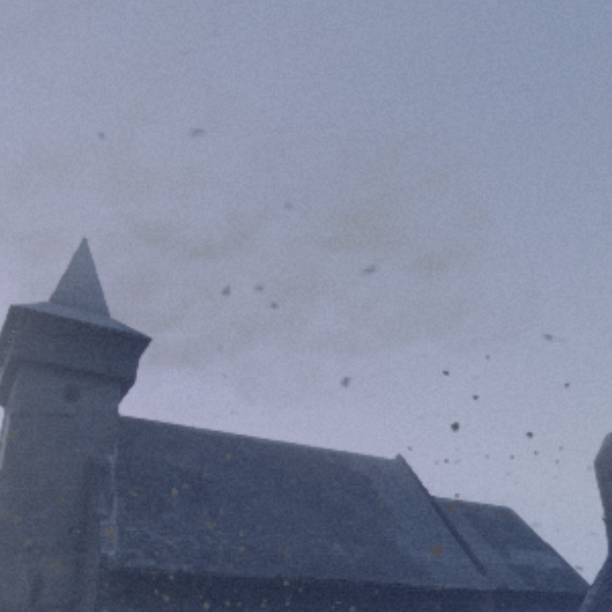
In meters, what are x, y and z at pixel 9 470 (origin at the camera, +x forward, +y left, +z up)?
(18.67, 8.40, -4.91)

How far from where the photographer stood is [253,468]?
22995 millimetres

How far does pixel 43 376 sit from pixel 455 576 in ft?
49.4

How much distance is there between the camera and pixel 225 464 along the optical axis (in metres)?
22.6

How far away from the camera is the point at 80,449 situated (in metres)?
20.0

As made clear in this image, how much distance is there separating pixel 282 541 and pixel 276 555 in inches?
31.4

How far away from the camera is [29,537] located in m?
17.9

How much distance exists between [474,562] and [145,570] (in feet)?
40.6

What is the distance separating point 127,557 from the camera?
16.3 meters

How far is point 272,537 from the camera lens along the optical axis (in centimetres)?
1956

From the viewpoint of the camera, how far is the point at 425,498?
25620mm

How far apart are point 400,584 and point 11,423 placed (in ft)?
41.8

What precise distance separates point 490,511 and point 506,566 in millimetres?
4710

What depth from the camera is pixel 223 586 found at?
56.6 ft

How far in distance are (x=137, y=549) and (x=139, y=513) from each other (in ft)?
5.19

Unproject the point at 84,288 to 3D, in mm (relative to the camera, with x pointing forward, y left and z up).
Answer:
(24238, 7847, 279)

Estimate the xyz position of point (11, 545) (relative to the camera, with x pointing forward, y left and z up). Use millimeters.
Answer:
(17604, 8000, -6750)

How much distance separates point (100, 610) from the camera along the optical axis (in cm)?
1553
